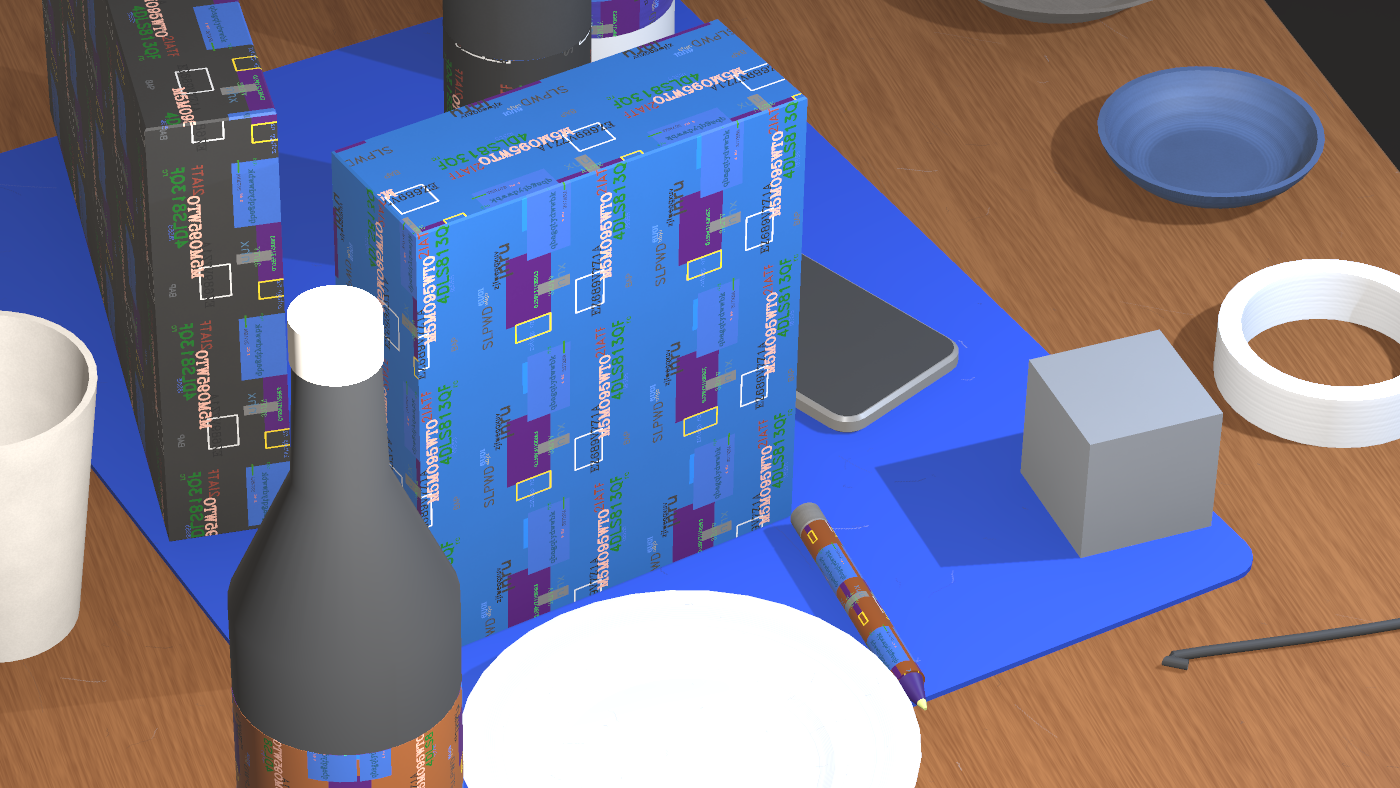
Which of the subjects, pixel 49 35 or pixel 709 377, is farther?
pixel 49 35

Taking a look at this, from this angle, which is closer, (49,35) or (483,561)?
(483,561)

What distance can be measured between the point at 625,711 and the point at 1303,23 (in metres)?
1.718

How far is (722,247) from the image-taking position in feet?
6.085

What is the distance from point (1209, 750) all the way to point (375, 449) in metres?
0.417

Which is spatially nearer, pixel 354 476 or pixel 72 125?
pixel 354 476

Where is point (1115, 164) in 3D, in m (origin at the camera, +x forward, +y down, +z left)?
(2.124, -0.097, -0.176)

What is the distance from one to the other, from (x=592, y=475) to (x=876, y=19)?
424 millimetres

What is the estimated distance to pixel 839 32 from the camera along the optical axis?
2.230 m

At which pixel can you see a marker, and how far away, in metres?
(858, 599), 1.903 metres

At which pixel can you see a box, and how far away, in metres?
(182, 240), 1.854 metres

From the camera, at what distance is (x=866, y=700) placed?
1857mm

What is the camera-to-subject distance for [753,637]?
6.184 feet

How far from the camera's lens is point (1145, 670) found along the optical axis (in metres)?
1.896

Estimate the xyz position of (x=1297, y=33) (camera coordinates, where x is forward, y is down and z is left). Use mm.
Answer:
(3469, -249, -413)

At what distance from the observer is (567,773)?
1.835m

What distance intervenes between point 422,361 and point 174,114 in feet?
0.431

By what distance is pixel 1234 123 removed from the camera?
217.0 centimetres

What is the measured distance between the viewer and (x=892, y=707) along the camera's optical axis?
185.1 cm
